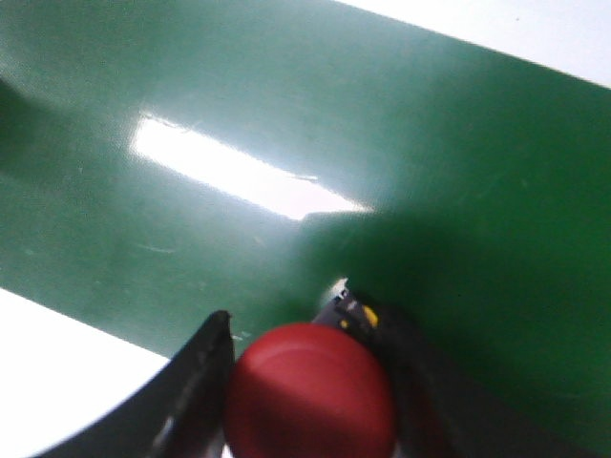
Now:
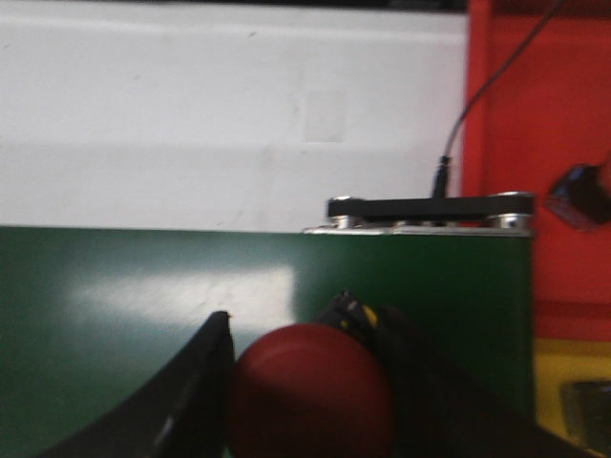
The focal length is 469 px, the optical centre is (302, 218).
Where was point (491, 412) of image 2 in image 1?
on the gripper
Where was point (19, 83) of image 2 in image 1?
out of view
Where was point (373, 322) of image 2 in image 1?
on the gripper
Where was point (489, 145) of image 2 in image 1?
out of view
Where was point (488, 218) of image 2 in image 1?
out of view
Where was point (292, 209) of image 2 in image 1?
out of view
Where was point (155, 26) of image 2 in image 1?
out of view
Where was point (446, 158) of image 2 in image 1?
out of view
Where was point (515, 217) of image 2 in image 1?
out of view
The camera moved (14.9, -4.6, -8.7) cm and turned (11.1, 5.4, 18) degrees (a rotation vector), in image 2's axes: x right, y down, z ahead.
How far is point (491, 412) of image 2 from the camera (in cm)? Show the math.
In image 1: it moves with the camera, so can't triangulate
Depth by eye ≈ 7.1 cm
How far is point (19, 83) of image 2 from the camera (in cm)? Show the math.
In image 1: out of view, so can't triangulate
Depth by eye ≈ 37.3 cm
